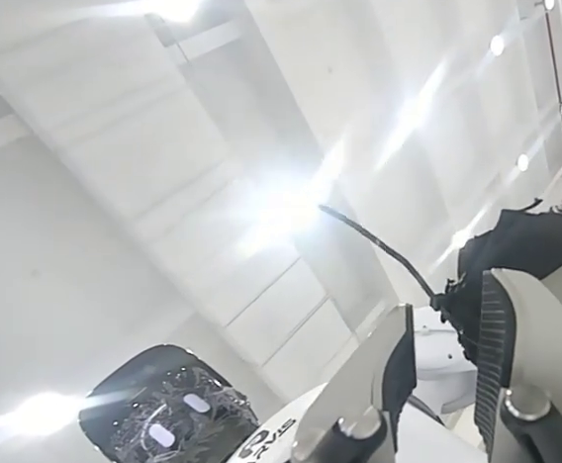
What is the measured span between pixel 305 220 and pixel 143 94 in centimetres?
160.7

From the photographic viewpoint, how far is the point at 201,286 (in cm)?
414.2

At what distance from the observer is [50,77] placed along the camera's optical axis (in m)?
3.61

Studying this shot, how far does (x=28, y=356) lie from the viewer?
3.98m

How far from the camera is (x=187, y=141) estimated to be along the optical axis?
156.29 inches

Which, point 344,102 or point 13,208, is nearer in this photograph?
point 13,208

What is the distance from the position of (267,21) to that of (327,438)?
4541mm

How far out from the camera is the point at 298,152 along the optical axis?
15.101 feet

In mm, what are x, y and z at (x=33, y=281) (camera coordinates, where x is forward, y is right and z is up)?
(3951, -1636, -418)

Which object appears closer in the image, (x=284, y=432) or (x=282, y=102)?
(x=284, y=432)

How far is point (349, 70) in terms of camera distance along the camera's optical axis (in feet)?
15.13

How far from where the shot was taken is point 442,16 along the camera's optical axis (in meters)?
4.94

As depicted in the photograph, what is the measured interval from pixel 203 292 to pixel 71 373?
1.12 meters

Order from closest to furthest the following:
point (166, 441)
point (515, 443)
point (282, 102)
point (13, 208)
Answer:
point (515, 443) → point (166, 441) → point (13, 208) → point (282, 102)

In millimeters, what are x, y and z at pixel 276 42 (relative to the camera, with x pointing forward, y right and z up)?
(4316, 48, 1590)

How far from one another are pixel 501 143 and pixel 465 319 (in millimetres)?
6280

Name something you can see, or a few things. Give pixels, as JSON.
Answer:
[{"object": "zip tie", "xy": [400, 255]}]

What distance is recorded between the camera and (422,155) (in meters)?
5.10
